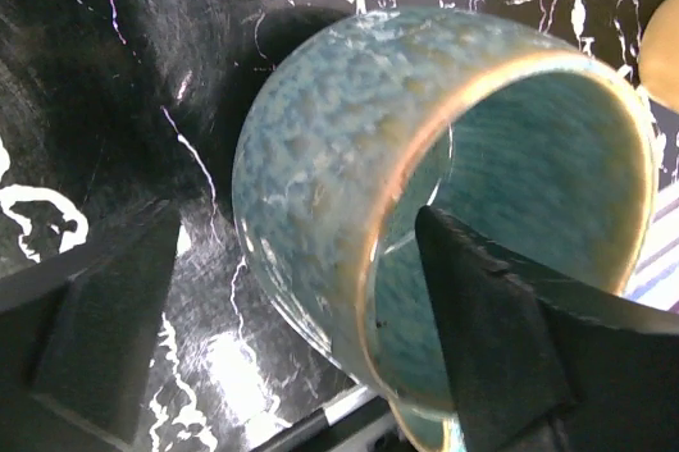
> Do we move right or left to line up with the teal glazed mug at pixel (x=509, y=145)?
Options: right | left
right
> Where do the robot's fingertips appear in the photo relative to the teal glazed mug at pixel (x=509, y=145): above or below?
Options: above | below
below
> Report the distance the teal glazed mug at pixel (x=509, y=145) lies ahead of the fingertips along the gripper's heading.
2.9 centimetres
